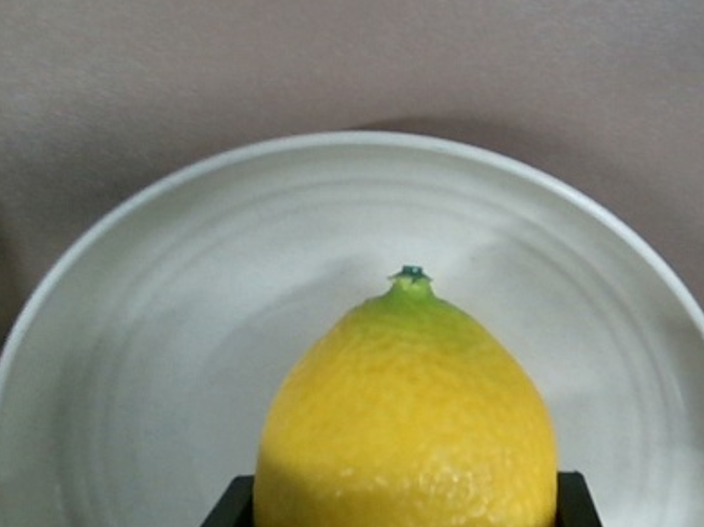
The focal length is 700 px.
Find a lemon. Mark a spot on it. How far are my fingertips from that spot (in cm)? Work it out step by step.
Where the fingertips would meet: at (408, 499), depth ≈ 16.4 cm
Lemon: at (407, 459), depth ≈ 11.8 cm
Forward = object depth - fingertip depth = 11.8 - 16.4 = -4.6 cm
Right of the fingertips ≈ 0.3 cm
Down from the fingertips ≈ -2.4 cm
Straight-line distance = √(forward² + right² + down²) = √((-4.6)² + 0.3² + (-2.4)²) = 5.2 cm
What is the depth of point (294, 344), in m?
0.192
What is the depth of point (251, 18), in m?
0.176
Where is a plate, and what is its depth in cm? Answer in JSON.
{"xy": [148, 355], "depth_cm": 18.7}
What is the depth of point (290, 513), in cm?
12.2
